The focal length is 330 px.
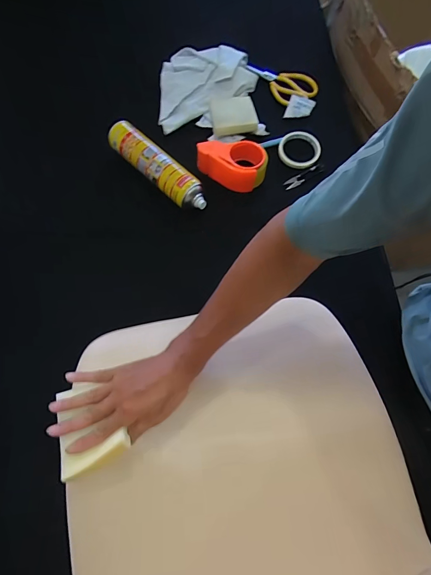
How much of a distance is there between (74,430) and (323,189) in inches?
16.57

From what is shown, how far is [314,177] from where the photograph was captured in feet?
2.373

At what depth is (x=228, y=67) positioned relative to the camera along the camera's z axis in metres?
0.796

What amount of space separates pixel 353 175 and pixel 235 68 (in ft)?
2.139

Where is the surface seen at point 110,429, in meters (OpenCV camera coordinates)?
(-0.135, 0.183, 0.412)

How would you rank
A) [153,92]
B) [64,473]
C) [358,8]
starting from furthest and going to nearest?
[358,8]
[153,92]
[64,473]

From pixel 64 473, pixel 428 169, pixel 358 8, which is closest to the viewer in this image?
pixel 428 169

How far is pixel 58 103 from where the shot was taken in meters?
0.729

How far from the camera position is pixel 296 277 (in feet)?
1.383

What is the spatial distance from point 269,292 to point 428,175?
219 mm

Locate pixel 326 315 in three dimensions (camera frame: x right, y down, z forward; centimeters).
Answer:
(18.4, 4.7, 53.7)

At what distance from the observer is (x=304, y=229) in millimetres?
351

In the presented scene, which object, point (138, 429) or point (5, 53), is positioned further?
point (5, 53)

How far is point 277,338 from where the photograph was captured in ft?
1.703

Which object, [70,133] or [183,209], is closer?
[183,209]

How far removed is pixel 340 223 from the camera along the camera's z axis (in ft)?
1.047

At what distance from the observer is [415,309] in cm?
50.4

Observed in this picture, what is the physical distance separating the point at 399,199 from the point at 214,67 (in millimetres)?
734

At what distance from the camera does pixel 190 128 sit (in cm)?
78.0

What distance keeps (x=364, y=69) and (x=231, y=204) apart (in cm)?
49.5

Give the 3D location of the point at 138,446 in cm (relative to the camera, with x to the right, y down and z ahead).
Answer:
(-10.7, 22.1, 44.4)

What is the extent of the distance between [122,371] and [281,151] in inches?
23.60
